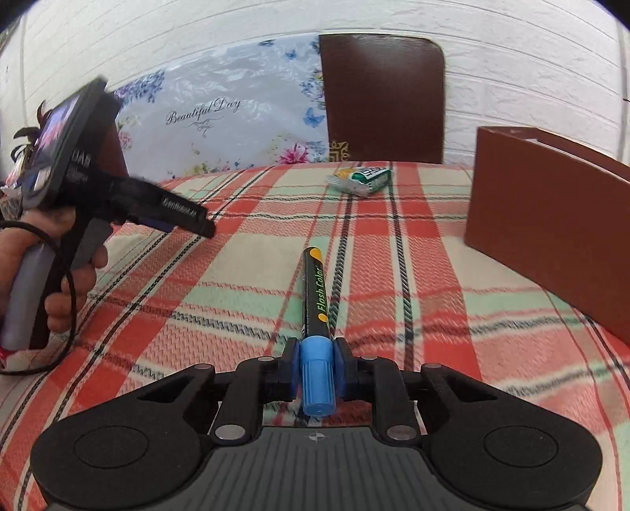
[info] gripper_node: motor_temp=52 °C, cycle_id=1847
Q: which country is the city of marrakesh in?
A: marrakesh is in morocco.
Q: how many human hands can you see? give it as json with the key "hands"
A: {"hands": 1}
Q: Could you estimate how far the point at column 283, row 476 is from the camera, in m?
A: ~0.044 meters.
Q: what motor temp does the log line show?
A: 52 °C
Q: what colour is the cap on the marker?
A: light blue
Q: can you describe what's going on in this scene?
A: a black gripper is reaching over a table with a plaid cloth, with a marker between its jaws. on the left a hand is holding another handheld device, and there's a brown box on the right. behind the table are a white brick-patterned wall, a dark brown chair back and something with a floral print.
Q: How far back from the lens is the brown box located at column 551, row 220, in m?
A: ~0.154 meters.
